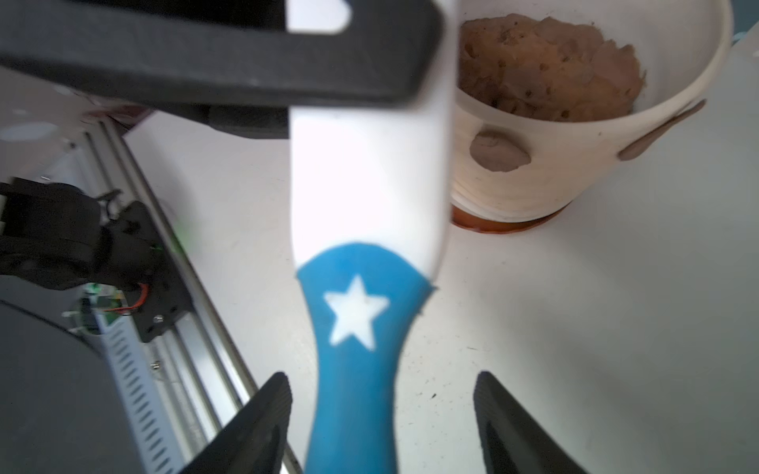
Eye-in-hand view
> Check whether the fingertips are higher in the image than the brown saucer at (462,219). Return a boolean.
False.
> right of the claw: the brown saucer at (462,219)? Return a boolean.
True
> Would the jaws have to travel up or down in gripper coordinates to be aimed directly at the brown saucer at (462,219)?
For pointing at the brown saucer at (462,219), the required vertical shift in the end effector's frame is down.
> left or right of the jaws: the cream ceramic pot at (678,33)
The answer is right.
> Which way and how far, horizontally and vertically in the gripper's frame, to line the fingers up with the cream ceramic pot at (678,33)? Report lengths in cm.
It's 21.7 centimeters to the right and 12.4 centimeters up.
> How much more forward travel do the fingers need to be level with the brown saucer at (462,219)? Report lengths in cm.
About 21.3 centimeters.
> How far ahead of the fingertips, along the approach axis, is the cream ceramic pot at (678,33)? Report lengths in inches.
Approx. 6.9 inches.
